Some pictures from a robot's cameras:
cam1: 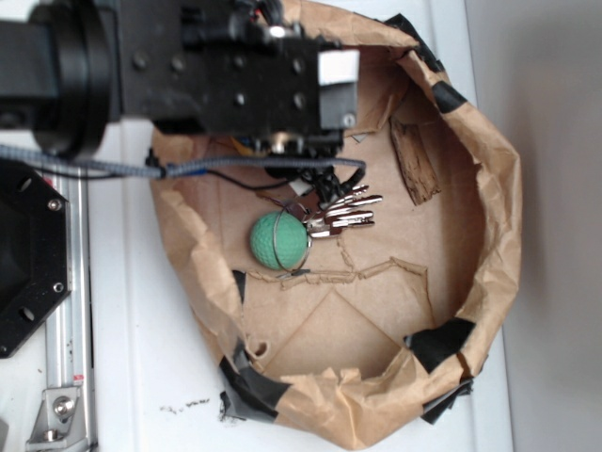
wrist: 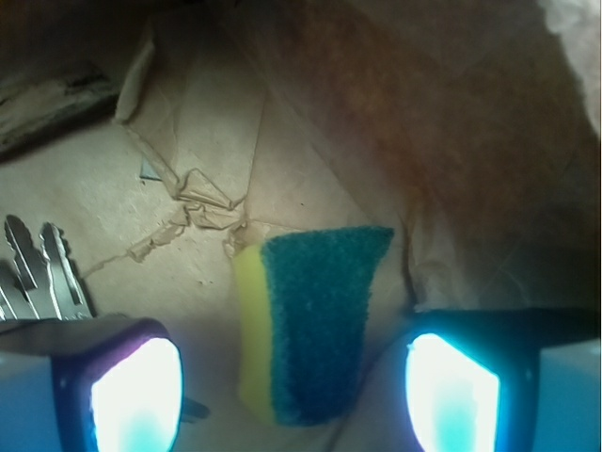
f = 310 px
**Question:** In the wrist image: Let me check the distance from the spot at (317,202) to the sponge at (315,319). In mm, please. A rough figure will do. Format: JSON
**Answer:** {"result_mm": 50}

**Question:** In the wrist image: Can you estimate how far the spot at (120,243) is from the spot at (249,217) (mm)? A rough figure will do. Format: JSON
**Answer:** {"result_mm": 44}

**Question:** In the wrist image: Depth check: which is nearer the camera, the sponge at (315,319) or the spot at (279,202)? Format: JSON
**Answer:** {"result": "sponge at (315,319)"}

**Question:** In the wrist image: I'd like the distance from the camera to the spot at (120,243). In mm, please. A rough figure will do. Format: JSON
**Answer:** {"result_mm": 103}

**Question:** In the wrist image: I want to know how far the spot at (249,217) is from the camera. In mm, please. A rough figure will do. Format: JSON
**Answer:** {"result_mm": 113}

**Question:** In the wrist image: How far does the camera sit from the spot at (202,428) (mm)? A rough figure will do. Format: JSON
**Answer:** {"result_mm": 102}

